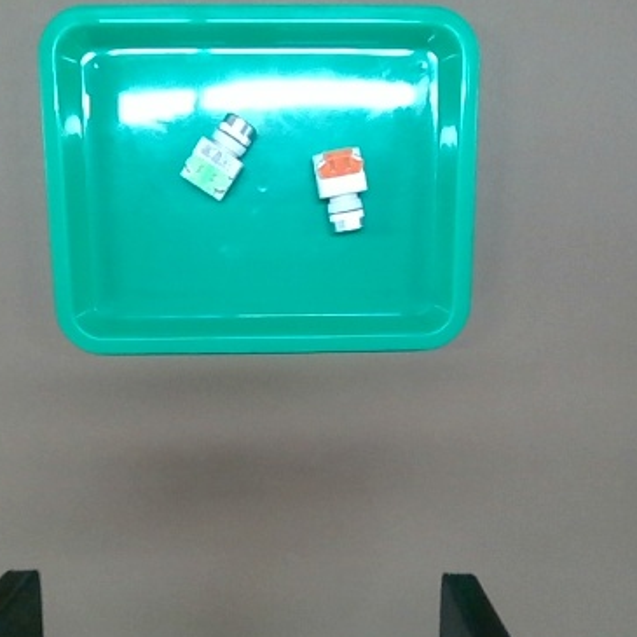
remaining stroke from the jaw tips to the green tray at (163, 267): 40.6 cm
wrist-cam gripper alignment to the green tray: Left: 9.3 cm / up: 8.0 cm
